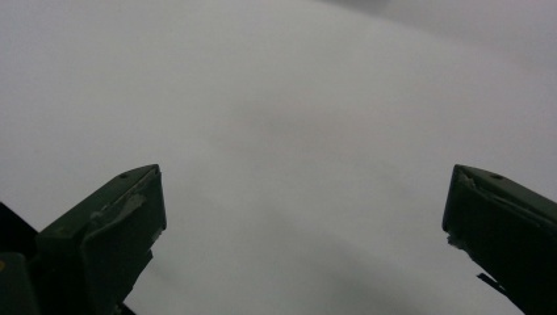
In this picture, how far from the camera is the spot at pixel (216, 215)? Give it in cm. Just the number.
14.5
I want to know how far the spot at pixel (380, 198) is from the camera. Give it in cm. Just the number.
15.0
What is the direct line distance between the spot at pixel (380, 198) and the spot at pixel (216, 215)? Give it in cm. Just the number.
8.5
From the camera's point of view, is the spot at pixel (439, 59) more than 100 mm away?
Yes.
